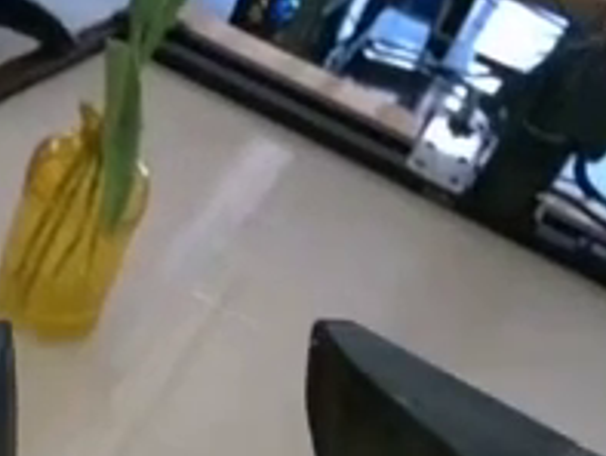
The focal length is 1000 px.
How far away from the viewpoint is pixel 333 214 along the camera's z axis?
792 millimetres

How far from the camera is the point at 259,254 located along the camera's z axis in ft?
2.281

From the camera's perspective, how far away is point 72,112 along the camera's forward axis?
2.461 ft

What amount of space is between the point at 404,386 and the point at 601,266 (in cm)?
82.0

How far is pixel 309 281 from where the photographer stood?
692mm

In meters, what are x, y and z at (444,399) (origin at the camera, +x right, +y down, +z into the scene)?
(0.011, 0.014, 0.090)

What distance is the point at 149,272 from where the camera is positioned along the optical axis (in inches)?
24.39

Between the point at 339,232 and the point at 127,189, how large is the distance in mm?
323

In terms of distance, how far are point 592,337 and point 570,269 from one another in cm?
9.8

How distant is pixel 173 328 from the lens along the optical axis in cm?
58.2

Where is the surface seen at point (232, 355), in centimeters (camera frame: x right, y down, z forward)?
(-4.3, 7.4, 58.5)

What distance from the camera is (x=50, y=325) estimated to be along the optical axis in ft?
1.699

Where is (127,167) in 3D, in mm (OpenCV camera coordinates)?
(-82, -28, 460)

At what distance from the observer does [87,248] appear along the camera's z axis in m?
0.500

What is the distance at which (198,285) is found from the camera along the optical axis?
63.0 cm

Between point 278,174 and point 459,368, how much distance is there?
21.7 cm
